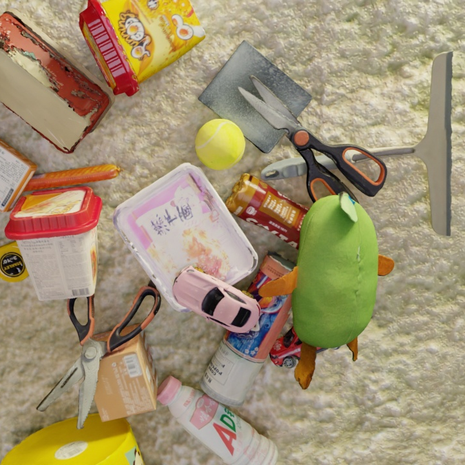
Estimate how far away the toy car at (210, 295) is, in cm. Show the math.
Opposite edges: (175, 279), (258, 323)
True size ≈ 12.3 cm
Apparent size = √((258 − 175)² + (323 − 279)²) = 94 px
Focal length ≈ 590 px
Distance from the camera = focal length × true size / apparent size = 590 × 12.3 / 94 = 77.2 cm
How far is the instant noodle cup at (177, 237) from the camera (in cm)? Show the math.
Opposite edges: (162, 176), (233, 285)
True size ≈ 17.6 cm
Apparent size = √((233 − 162)² + (285 − 176)²) = 130 px
Distance from the camera = focal length × true size / apparent size = 590 × 17.6 / 130 = 79.9 cm
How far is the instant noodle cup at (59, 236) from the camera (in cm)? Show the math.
Opposite edges: (52, 189), (52, 300)
True size ≈ 14.6 cm
Apparent size = 300 − 189 = 111 px
Distance from the camera = focal length × true size / apparent size = 590 × 14.6 / 111 = 77.6 cm
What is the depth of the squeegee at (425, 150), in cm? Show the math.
Opposite edges: (261, 173), (451, 171)
True size ≈ 25.3 cm
Apparent size = √((451 − 261)² + (173 − 171)²) = 190 px
Distance from the camera = focal length × true size / apparent size = 590 × 25.3 / 190 = 78.6 cm
